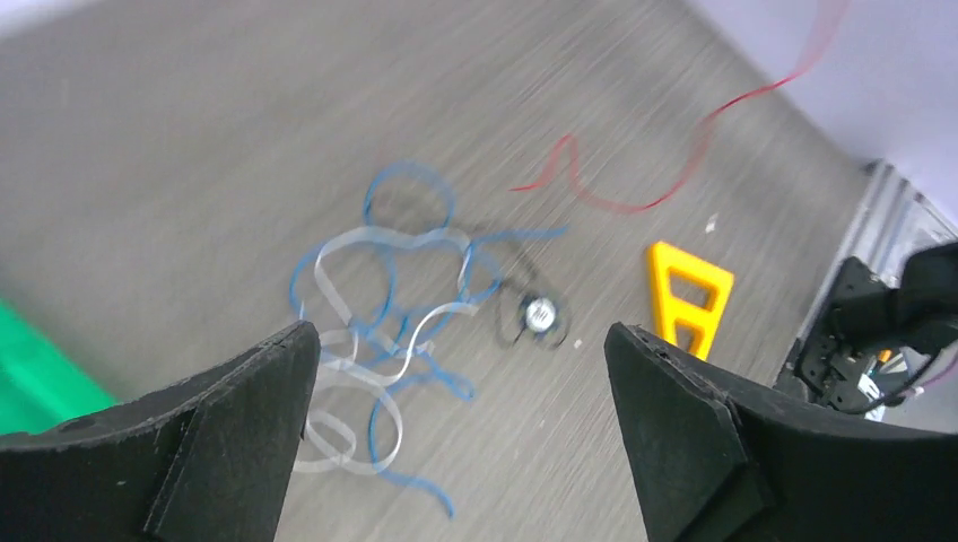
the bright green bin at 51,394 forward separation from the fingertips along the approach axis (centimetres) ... 4.5
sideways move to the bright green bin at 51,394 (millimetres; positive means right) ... -246
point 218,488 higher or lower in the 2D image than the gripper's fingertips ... lower
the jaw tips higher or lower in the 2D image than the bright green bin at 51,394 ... higher
